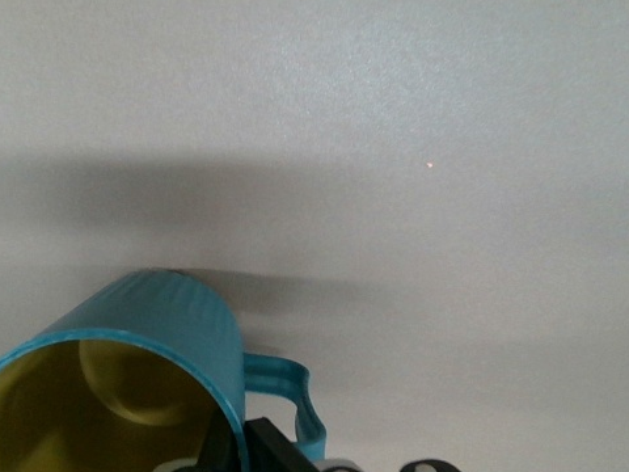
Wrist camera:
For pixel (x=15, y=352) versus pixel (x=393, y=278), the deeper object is pixel (x=393, y=278).
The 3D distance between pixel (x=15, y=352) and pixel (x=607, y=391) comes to 10.3 inches.
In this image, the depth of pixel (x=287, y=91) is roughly 8.4 inches.
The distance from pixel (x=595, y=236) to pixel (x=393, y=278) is 3.7 inches.
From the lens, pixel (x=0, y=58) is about 7.9 inches away.
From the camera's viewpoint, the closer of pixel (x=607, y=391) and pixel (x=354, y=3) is pixel (x=354, y=3).
